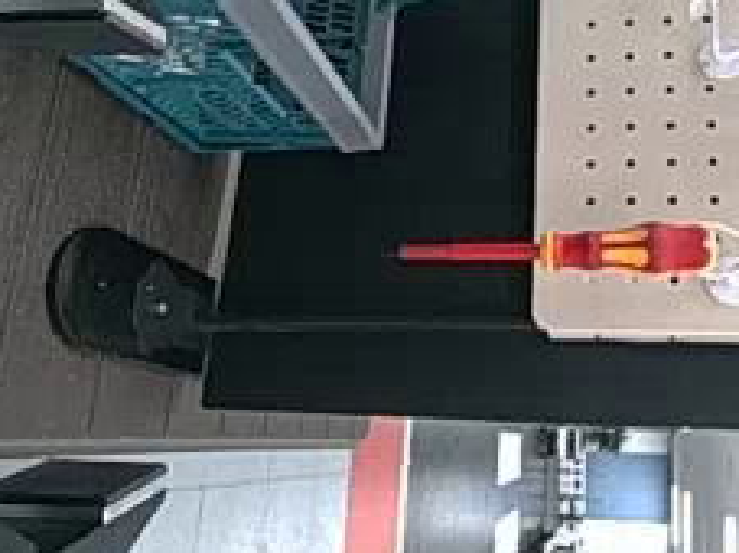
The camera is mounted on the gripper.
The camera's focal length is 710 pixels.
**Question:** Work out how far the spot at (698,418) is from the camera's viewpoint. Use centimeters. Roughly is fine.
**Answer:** It's roughly 47 centimeters from the lens.

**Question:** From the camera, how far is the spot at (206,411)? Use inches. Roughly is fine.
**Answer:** 25 inches from the camera.

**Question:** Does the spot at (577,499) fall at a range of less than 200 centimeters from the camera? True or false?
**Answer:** false

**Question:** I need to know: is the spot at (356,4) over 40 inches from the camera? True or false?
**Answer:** false

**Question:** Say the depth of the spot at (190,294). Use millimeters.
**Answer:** It's 581 millimeters away.

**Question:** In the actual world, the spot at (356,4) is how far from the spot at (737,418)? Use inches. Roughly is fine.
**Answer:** Roughly 17 inches.

